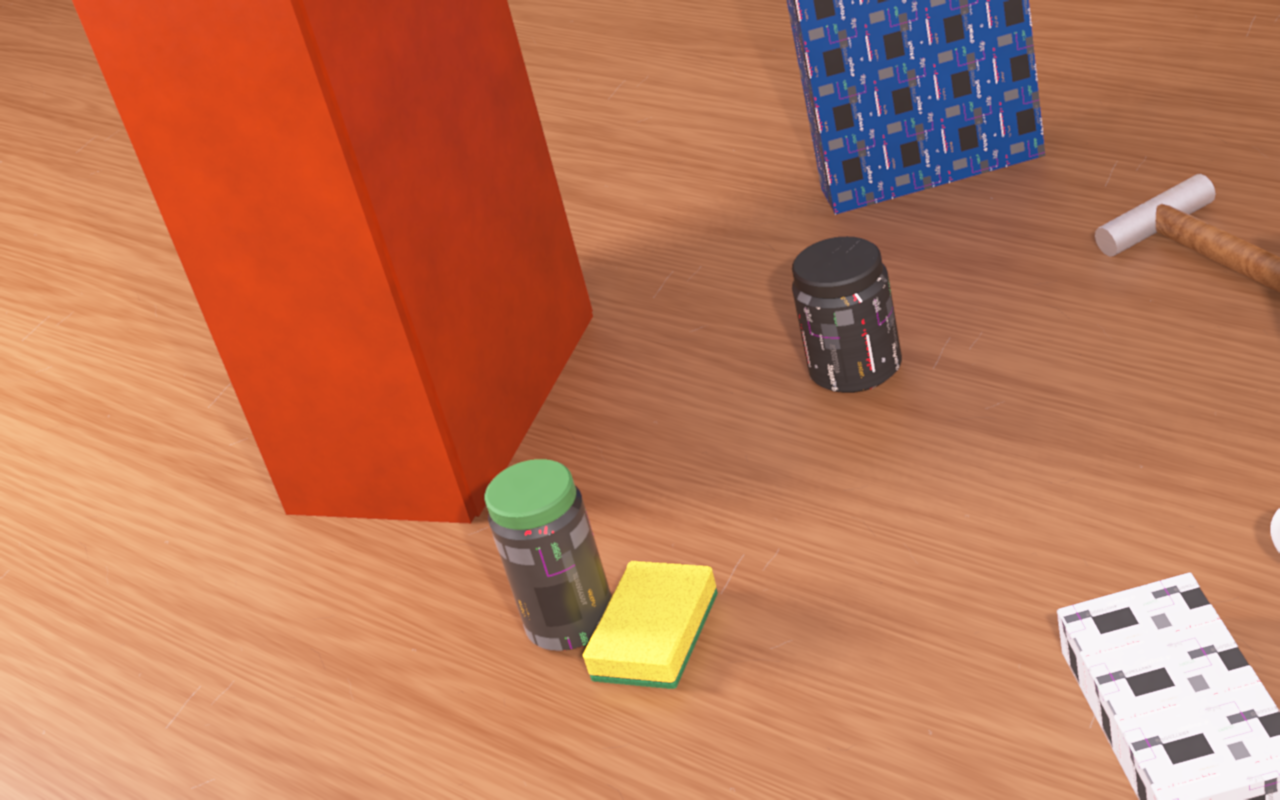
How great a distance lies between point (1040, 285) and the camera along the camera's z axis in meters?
1.613

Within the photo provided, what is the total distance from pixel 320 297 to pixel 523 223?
0.756 feet

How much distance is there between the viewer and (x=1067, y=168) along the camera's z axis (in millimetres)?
1754

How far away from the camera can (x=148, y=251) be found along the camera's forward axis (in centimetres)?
201.4

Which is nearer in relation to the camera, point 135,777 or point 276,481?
point 135,777

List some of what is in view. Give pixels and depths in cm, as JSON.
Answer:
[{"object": "hammer", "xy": [1189, 232], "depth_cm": 159.1}]

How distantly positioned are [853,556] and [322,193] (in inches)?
18.06

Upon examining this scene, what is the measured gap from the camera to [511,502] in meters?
1.309

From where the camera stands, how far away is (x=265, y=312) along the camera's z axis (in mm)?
1444

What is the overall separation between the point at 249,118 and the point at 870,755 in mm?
603

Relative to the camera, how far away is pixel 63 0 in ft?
8.816

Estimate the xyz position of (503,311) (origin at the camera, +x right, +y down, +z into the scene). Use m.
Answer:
(-0.110, -0.072, 1.555)

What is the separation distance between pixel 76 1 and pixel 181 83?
0.088 meters

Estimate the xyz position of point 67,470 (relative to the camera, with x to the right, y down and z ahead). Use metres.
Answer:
(-0.508, 0.063, 1.706)

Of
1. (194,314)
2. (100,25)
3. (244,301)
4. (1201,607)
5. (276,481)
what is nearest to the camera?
(1201,607)

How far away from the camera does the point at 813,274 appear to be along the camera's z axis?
150.1 centimetres

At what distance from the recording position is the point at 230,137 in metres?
1.349

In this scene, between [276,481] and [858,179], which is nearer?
[276,481]
